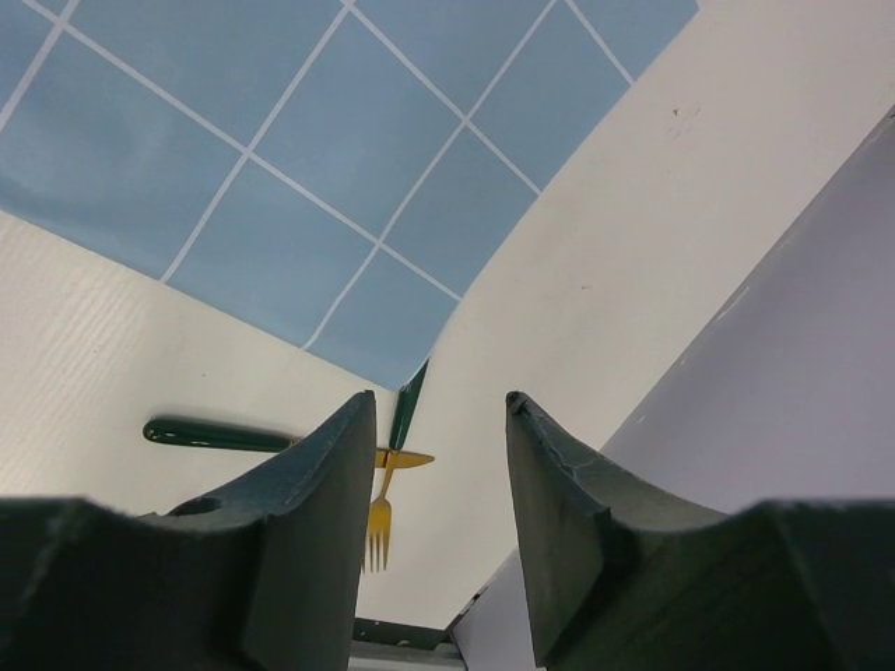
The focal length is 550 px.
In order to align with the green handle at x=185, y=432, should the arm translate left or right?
left
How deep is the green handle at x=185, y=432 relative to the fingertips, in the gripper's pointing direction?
71 mm
